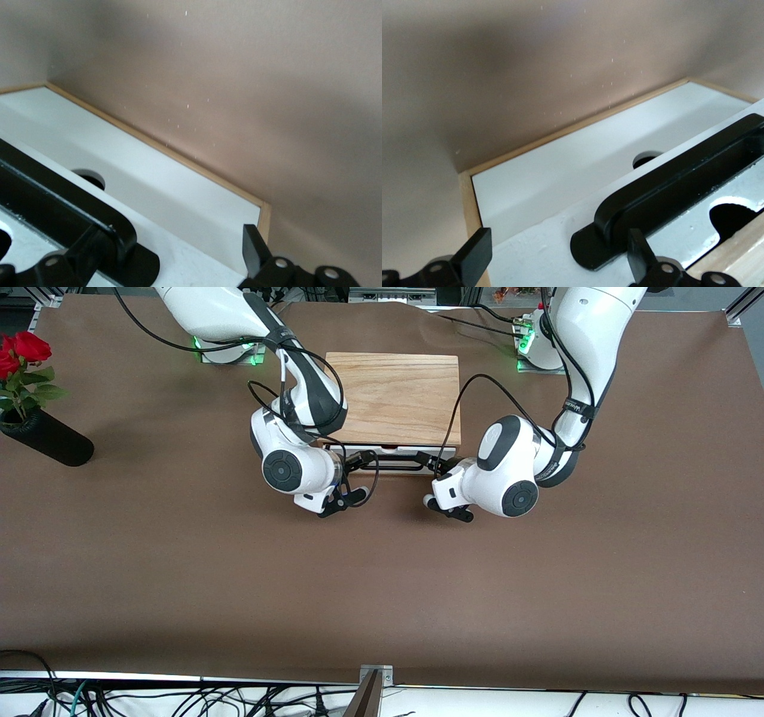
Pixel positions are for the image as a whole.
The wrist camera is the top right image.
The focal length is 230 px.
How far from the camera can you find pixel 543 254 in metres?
0.171

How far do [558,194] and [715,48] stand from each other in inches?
13.29

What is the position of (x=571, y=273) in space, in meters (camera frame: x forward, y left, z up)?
(0.160, 0.002, -0.088)

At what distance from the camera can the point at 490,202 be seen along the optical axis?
0.223 meters

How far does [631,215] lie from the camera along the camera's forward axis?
17.4 centimetres

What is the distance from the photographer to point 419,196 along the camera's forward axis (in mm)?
246

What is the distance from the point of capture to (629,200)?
0.535ft

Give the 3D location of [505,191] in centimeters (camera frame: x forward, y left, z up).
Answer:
(23.2, 6.9, -4.6)

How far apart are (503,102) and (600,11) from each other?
0.454ft

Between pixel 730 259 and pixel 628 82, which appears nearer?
pixel 730 259

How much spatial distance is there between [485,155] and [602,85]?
0.163 metres

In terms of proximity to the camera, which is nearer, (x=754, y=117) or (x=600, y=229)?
(x=600, y=229)

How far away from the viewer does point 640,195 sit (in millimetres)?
164

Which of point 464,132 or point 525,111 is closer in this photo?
point 464,132

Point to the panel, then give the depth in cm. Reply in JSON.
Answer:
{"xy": [537, 245], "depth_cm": 17.8}

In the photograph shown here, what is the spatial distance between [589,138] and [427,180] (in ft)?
0.601

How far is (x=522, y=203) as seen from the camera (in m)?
0.218

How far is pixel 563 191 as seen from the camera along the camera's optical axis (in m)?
0.225
